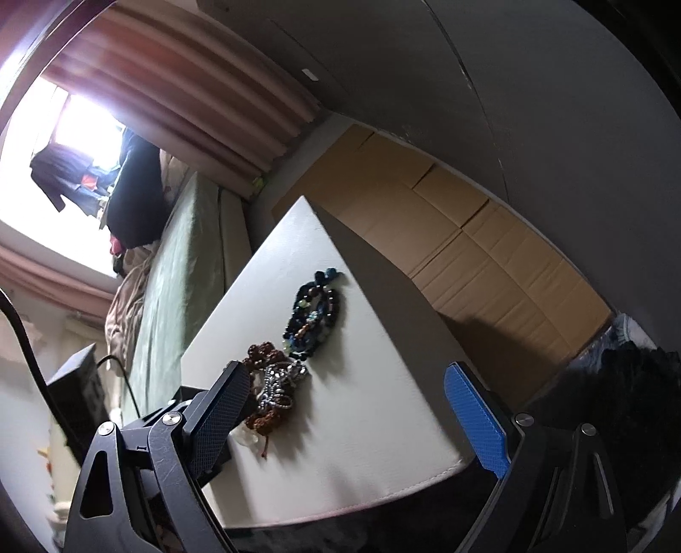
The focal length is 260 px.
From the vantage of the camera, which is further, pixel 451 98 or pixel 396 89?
pixel 396 89

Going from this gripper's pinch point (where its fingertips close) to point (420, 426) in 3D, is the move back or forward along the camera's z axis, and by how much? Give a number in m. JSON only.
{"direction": "forward", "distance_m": 0.027}

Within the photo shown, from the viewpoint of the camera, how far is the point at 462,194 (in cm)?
67.7

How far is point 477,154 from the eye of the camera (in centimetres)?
50.9

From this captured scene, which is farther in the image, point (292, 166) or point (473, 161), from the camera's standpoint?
point (292, 166)

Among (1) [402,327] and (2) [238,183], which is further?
(2) [238,183]

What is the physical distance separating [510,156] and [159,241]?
5.867 feet

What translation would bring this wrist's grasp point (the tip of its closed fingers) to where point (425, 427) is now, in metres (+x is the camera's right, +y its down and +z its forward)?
(0.053, 0.054, 0.024)

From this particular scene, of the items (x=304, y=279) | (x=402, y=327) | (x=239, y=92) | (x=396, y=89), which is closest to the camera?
(x=402, y=327)

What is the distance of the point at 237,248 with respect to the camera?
3.484ft

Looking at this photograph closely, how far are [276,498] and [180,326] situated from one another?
51.6cm

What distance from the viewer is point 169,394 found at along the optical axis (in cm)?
48.7

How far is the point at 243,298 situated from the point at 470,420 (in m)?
0.348

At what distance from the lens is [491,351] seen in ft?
1.671

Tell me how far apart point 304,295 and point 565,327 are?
540 millimetres

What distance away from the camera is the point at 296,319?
0.253 metres

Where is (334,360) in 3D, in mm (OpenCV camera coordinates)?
(-9, 59, 225)

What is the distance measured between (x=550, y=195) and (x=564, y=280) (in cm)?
20.4

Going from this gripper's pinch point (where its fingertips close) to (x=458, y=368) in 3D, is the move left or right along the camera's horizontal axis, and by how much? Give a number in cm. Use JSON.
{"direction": "right", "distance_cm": 4.7}

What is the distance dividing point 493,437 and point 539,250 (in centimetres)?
61.8

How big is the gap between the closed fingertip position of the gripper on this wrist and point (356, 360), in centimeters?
8.3

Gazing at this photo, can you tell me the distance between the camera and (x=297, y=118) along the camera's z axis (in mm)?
1351

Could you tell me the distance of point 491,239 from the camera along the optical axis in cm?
58.6

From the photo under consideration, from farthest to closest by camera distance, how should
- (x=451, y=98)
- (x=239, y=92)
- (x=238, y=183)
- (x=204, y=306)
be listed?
(x=238, y=183), (x=239, y=92), (x=204, y=306), (x=451, y=98)

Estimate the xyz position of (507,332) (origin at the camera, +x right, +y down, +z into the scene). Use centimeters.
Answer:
(36.2, 8.7, 49.8)

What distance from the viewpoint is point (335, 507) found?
16.8 centimetres

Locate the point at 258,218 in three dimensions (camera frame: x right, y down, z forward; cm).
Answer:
(-51.0, -43.7, 145.3)
